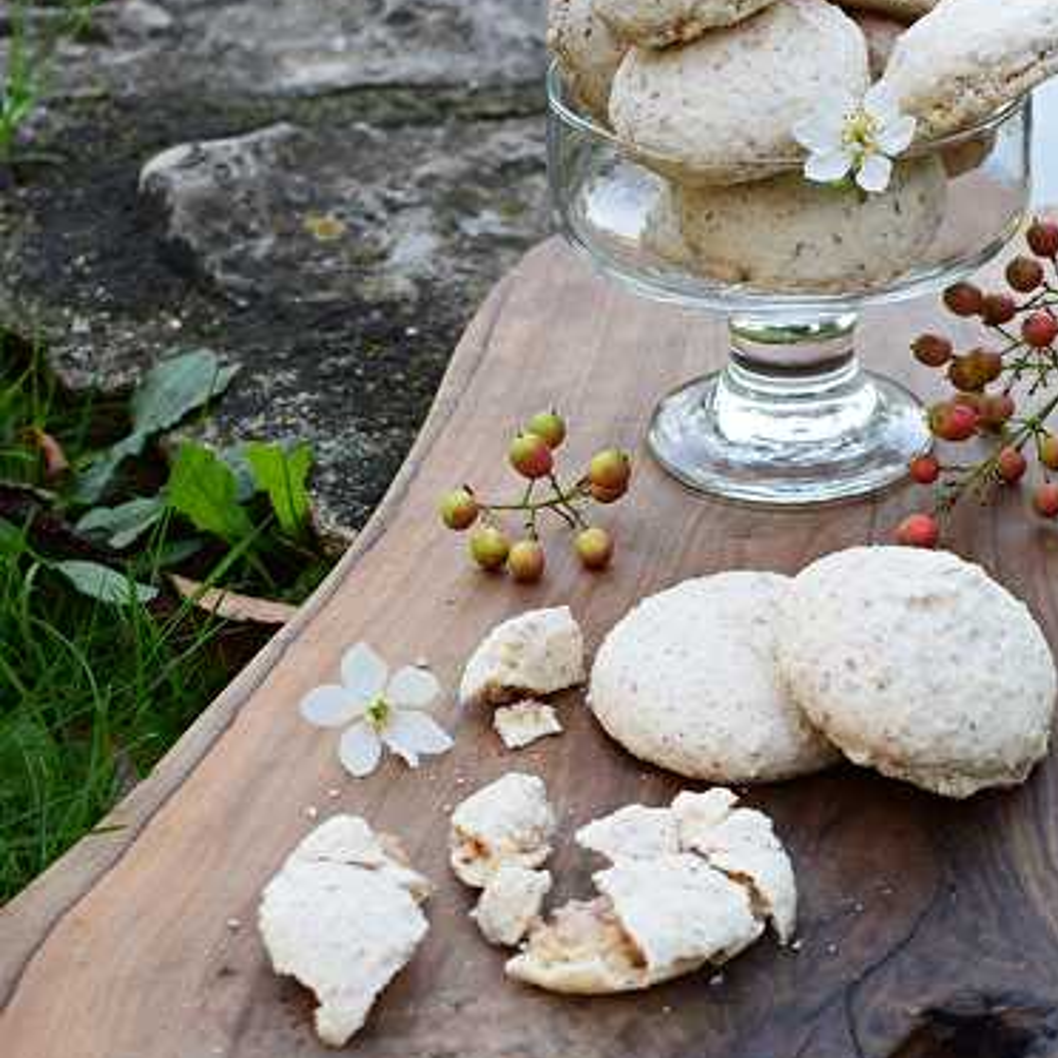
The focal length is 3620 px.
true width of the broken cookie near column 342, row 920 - 2.8 centimetres.
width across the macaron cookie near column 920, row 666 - 5.2 centimetres.
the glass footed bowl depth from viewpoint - 70.4 centimetres.
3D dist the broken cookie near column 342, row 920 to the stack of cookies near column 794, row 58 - 18.8 centimetres.
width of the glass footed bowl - 8.3 centimetres.
